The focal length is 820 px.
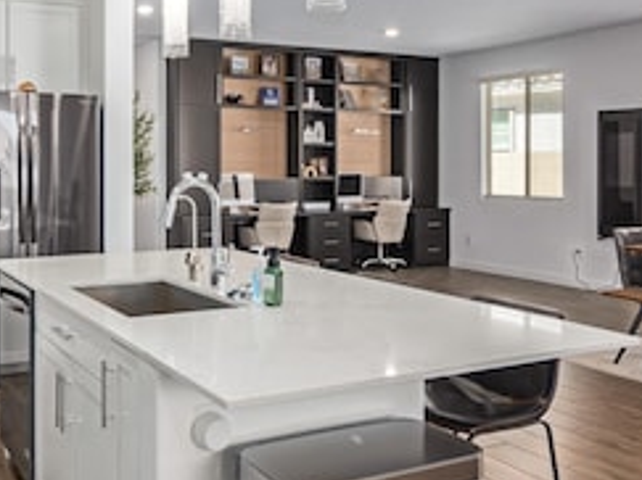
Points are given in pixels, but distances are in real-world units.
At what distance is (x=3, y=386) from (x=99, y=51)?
2379mm

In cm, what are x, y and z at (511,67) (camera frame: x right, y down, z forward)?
(217, -205, 981)

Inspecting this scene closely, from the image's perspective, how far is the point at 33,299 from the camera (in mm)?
3008

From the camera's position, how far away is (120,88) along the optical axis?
16.5 feet

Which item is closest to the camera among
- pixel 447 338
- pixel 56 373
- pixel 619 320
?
pixel 447 338

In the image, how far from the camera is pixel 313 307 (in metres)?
2.68

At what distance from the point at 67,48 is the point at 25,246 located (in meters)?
1.34

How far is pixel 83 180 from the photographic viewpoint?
4889mm

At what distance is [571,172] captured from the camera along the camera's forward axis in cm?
929

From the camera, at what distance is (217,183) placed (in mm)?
9292

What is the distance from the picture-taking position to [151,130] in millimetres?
8874

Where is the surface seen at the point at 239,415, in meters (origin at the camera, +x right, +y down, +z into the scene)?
(-0.21, 0.42, 2.03)

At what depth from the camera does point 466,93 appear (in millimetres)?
10514

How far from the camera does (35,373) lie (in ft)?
10.0

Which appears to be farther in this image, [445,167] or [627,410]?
[445,167]

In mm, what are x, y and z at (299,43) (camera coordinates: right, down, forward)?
(-272, -2317, 9500)

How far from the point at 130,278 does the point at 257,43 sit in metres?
6.81

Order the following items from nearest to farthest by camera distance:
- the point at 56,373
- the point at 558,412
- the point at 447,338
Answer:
the point at 447,338
the point at 56,373
the point at 558,412

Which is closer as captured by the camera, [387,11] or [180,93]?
[387,11]

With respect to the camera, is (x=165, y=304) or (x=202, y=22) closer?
(x=165, y=304)

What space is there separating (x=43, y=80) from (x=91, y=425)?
3.25 metres

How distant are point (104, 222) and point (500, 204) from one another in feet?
20.1

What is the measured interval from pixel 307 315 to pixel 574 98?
7317 mm
